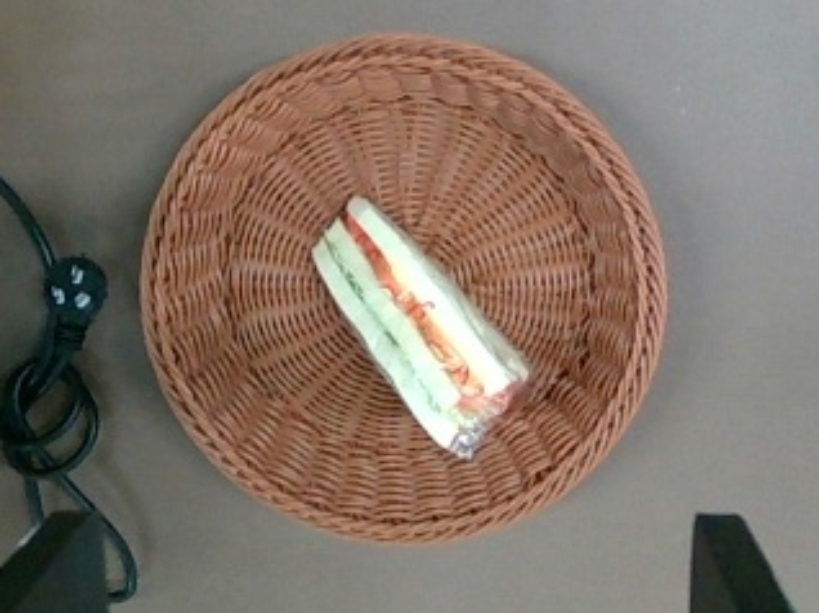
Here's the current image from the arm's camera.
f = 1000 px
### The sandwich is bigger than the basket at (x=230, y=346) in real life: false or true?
False.

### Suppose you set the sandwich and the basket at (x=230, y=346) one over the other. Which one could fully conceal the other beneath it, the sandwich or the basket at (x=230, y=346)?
The basket.

